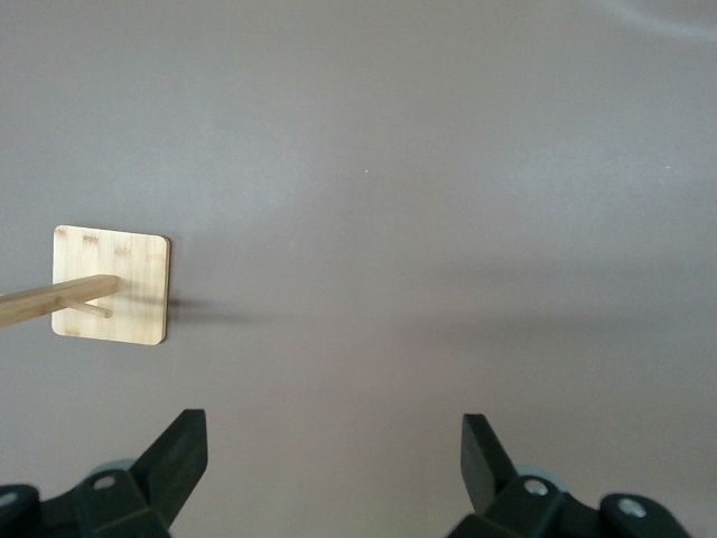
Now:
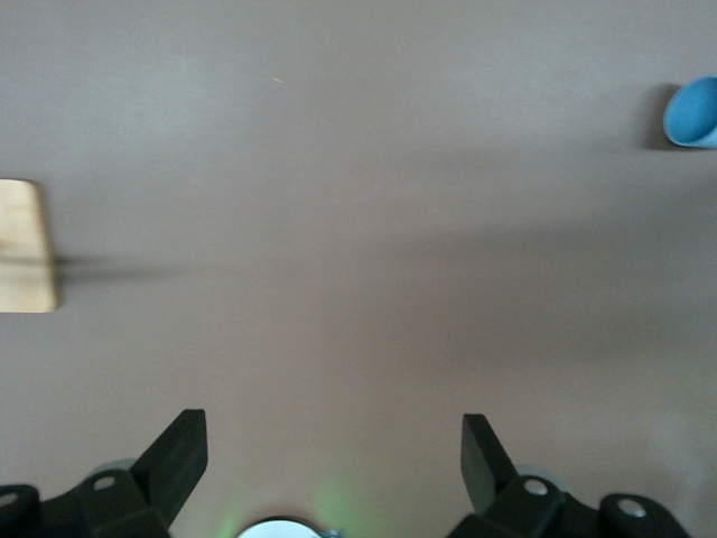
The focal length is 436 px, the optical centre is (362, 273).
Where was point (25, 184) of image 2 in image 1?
[160, 239]
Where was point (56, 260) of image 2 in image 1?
[170, 302]
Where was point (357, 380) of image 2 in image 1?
[410, 434]
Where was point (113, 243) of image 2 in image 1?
[218, 291]
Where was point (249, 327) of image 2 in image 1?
[318, 374]
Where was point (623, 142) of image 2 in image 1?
[655, 235]
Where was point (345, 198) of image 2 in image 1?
[412, 268]
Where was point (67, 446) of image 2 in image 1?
hidden
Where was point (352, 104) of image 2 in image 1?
[423, 193]
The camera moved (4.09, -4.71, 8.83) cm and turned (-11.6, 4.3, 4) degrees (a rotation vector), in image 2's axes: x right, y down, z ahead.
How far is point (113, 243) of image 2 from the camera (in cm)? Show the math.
In image 1: (218, 291)
Lens distortion: small
Corrected for the turn = (218, 291) rotated by (11.6, -4.3, -4) degrees = (178, 213)
Shift in x = 178 - 113 = 65 px
Pixels from centre = 178 - 362 = -184 px
Depth = (focal length × move right - pixels from centre × move ahead) / shift = (436 × 4.09 - (-184) × 8.83) / 65 = (1783.24 - (-1624.72)) / 65 = 3407.96 / 65 = 52.4 cm
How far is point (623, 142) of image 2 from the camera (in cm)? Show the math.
In image 1: (655, 235)
Lens distortion: small
Corrected for the turn = (655, 235) rotated by (11.6, -4.3, -4) degrees = (615, 128)
Shift in y = 128 - 142 = -14 px
Pixels from centre = 128 - 273 = -145 px
Depth = (focal length × move down - pixels from centre × move ahead) / shift = (436 × (-4.71) - (-145) × 8.83) / (-14) = (-2053.56 - (-1280.35)) / (-14) = -773.21 / (-14) = 55.2 cm
